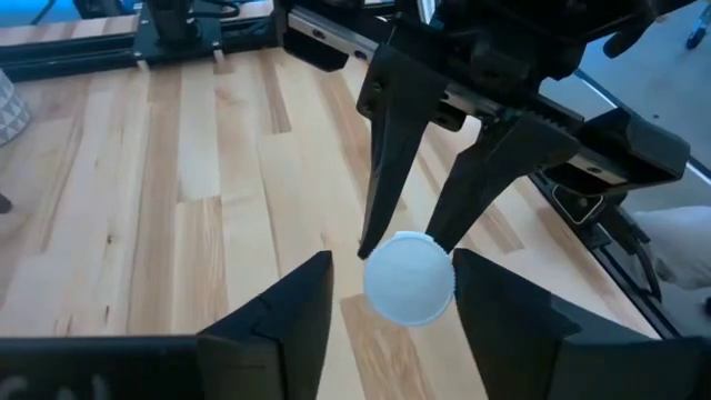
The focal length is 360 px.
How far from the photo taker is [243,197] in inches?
14.42

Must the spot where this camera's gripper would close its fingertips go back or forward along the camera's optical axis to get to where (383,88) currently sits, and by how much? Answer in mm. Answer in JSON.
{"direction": "forward", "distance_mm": 44}

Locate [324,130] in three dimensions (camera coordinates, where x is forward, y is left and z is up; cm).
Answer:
(43.7, 4.2, 8.8)

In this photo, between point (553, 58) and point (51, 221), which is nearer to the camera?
point (553, 58)

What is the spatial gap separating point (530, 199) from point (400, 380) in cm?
22.7

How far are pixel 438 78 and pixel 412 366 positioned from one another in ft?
0.682

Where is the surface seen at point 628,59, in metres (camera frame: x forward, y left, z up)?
(2.161, -1.634, 0.875)

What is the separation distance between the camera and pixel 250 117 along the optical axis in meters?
0.452

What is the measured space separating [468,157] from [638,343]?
0.138 metres

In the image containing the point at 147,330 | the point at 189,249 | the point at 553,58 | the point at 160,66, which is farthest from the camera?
the point at 160,66

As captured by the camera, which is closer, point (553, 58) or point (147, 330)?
point (553, 58)

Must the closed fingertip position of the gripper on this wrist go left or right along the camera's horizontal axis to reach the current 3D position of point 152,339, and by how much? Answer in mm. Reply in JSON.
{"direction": "left", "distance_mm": 31}

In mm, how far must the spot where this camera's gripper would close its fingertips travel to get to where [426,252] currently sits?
11

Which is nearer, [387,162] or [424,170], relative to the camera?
[387,162]

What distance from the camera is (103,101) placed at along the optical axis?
47.0 centimetres

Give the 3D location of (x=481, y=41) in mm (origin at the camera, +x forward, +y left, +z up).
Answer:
(141, -48, 64)

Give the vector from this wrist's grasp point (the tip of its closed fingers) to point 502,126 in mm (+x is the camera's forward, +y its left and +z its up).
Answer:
(49, -53, 53)

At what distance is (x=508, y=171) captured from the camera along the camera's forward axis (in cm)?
15.2

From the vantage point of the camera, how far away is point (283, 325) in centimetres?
6.3

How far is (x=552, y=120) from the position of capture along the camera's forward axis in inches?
6.24

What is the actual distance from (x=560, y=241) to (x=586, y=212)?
1.36 inches

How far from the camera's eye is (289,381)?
0.211ft

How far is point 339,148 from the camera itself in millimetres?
416

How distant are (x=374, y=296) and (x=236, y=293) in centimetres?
22.3

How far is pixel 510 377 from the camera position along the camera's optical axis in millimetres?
73

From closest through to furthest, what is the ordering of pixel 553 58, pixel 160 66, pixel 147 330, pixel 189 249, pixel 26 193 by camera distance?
pixel 553 58, pixel 147 330, pixel 189 249, pixel 26 193, pixel 160 66

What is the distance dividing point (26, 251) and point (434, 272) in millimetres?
388
